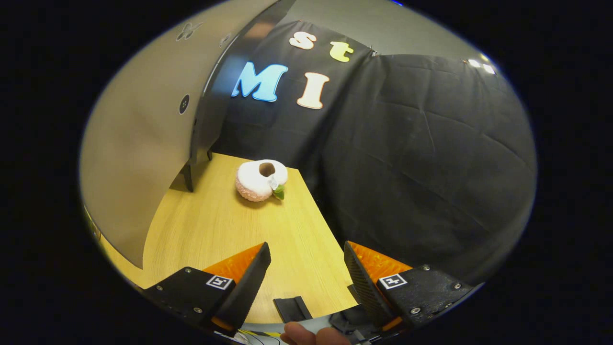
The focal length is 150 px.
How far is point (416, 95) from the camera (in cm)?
55.5
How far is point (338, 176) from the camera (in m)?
0.92
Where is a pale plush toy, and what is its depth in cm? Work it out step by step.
Location: (260, 174)
Opposite edges: (235, 180), (287, 180)
Size in pixels = 287 − 235 = 52 px
Actual size ≈ 16.7 cm
Distance from the camera = focal length × actual size ÷ size in pixels = 150 × 16.7 ÷ 52 = 48.2 cm
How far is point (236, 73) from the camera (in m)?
0.38
